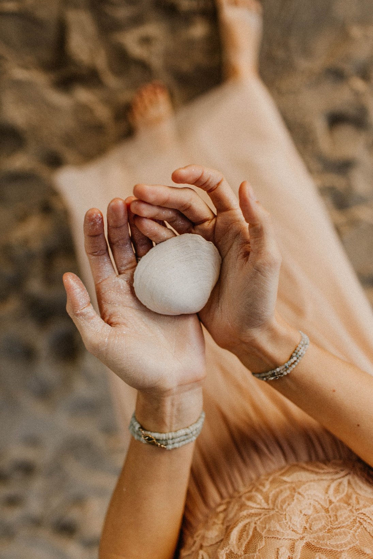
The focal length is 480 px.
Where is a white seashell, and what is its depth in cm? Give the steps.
Pixel: (177, 274)
Edge pixels: (140, 300), (215, 248)
Apparent size = √((215 − 140)² + (300 − 248)²) = 91 px
Real size ≈ 7.3 cm
Depth = focal length × real size ÷ apparent size = 480 × 7.3 ÷ 91 = 38.5 cm
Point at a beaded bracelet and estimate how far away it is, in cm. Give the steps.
Pixel: (167, 436)
Edge pixels: (132, 435), (199, 434)
Apparent size = √((199 − 132)² + (435 − 434)²) = 67 px
Real size ≈ 5.9 cm
Depth = focal length × real size ÷ apparent size = 480 × 5.9 ÷ 67 = 42.3 cm
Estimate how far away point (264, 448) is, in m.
0.451
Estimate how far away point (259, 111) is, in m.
0.603
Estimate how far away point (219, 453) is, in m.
0.471
